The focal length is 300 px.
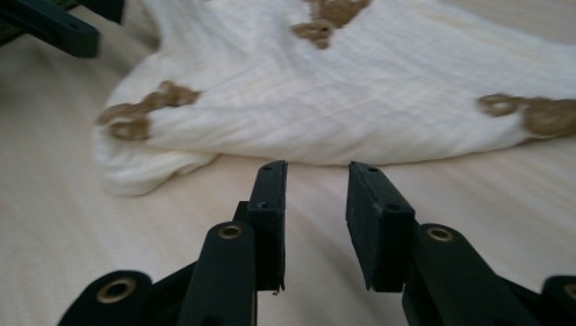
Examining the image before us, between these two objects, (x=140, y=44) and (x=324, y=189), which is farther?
(x=140, y=44)

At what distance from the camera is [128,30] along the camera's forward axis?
251 mm

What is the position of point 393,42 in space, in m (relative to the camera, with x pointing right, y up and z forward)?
(0.071, 0.080, 0.195)

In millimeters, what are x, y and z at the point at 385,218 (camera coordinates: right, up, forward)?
(23, -13, 70)

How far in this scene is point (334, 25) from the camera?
0.697 feet

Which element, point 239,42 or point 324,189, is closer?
point 324,189

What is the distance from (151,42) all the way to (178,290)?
0.758ft

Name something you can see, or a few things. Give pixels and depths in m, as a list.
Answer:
- cloth (352,102): 0.174 m

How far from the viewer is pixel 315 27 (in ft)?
0.701

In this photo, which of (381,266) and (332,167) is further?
(332,167)

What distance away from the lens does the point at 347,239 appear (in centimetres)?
13.4

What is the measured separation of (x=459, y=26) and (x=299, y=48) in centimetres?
10.7

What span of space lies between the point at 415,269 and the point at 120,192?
0.159 meters

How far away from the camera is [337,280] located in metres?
0.126

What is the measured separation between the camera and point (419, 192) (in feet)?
0.461

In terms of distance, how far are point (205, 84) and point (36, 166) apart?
12.0 cm

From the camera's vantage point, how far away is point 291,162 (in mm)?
160

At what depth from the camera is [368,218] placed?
0.078m
